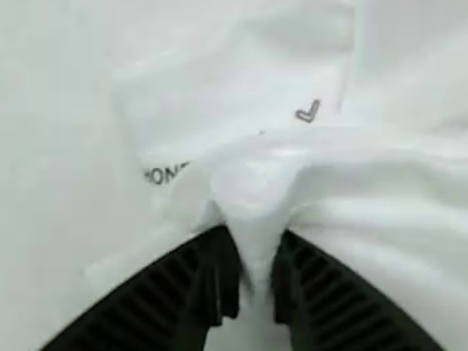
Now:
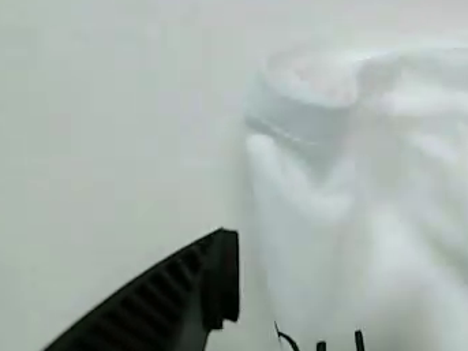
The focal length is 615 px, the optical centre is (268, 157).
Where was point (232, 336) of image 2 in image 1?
out of view
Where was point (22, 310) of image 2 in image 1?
out of view
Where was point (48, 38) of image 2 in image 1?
out of view
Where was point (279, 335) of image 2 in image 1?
out of view
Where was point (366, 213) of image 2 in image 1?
hidden
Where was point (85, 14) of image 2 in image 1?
out of view
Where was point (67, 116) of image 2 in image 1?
out of view
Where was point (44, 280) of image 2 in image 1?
out of view
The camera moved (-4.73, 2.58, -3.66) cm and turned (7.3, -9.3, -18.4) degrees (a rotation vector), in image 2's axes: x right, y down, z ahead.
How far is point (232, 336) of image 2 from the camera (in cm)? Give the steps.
Match in image 1: out of view, so can't triangulate
Estimated depth: about 24.0 cm
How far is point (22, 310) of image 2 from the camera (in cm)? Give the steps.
Match in image 1: out of view, so can't triangulate
Estimated depth: about 28.0 cm
